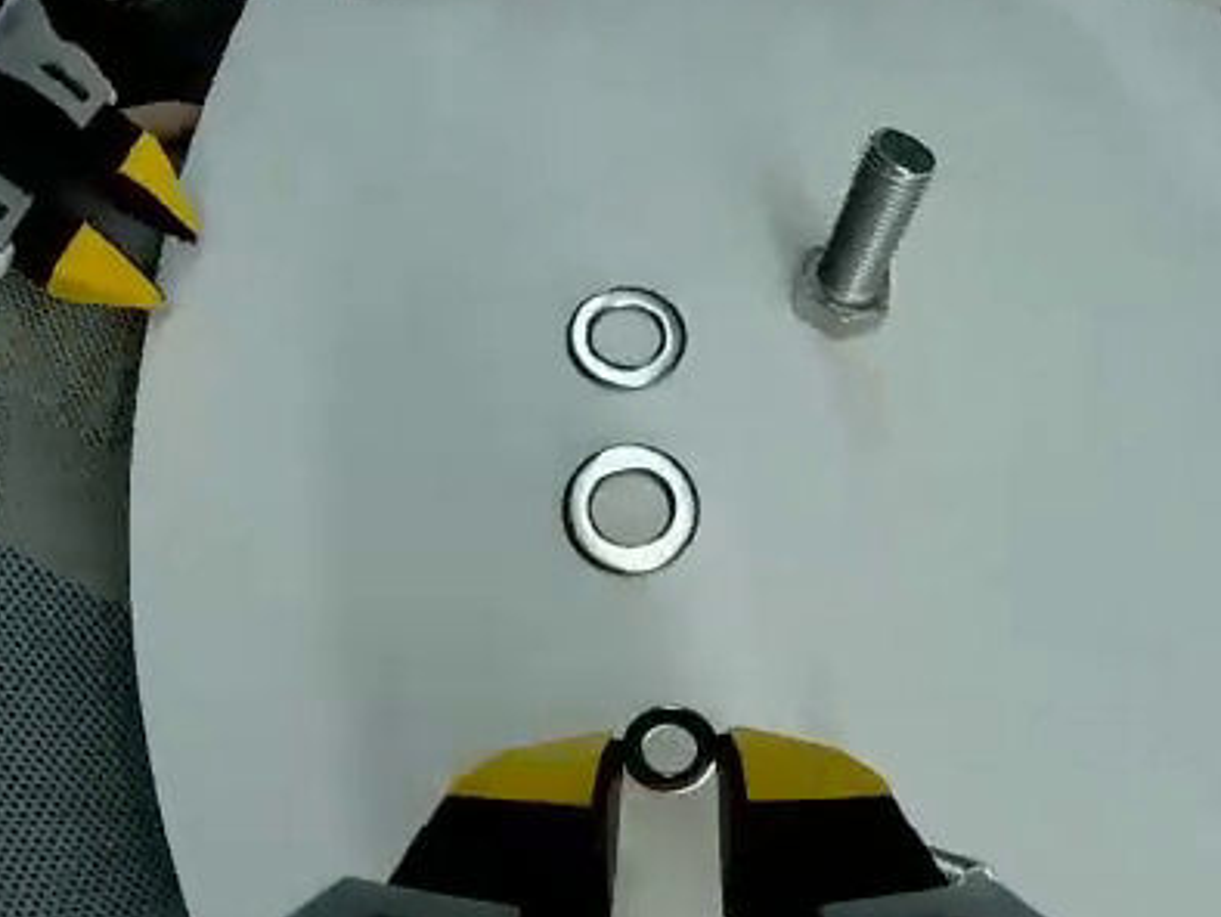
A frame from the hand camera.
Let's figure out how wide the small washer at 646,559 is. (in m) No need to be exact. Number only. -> 0.03
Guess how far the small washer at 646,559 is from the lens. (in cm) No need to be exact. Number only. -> 17
